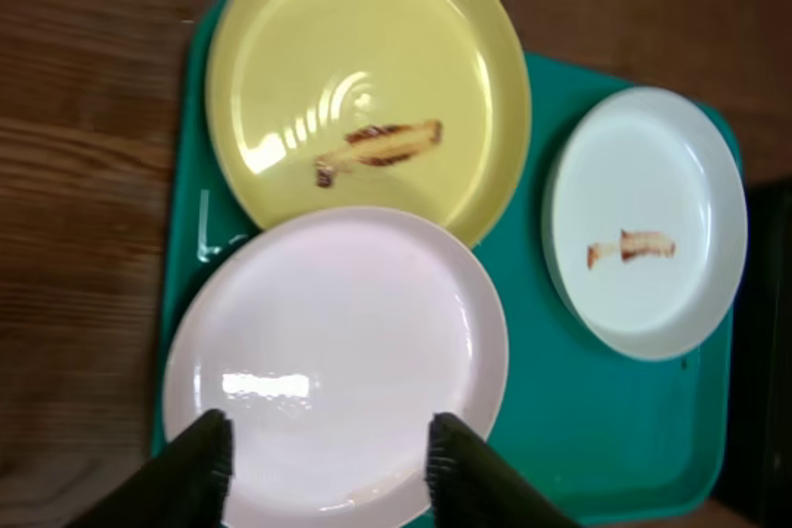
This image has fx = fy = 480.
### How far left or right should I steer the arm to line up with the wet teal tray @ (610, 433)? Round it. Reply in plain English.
To line the gripper up with the wet teal tray @ (610, 433), it needs to move 8 inches to the right.

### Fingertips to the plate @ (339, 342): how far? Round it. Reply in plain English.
Measured at the fingertips, my distance to the plate @ (339, 342) is 7 inches.

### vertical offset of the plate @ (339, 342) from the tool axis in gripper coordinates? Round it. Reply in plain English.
The up/down offset of the plate @ (339, 342) from the tool axis, in the gripper frame, is 3 inches down.

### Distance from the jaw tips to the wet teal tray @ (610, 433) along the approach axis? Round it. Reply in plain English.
Looking down the gripper's axis, the fingertips are behind the wet teal tray @ (610, 433) by 7 inches.

